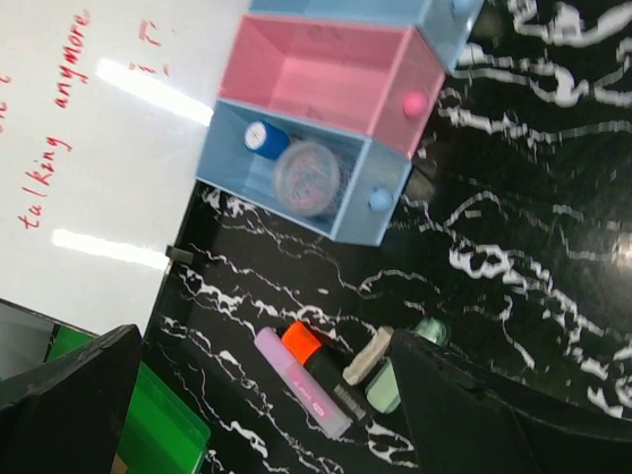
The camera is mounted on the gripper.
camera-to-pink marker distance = 39 cm.
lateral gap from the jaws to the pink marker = Right: 4 cm.
